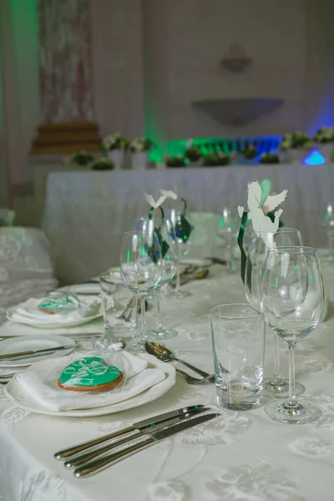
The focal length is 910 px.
The true length of the wine glass located at 293,316, not its pixel size, is 216mm.
The real width of the clear tumbler located at 238,356 is roughly 64mm.
The width of the wine glass located at 293,316 is 70mm.
At full length, the white dinner plate located at 113,408 measures close to 204mm.
Along the camera's viewing axis, the white dinner plate located at 113,408 is 1124mm out.
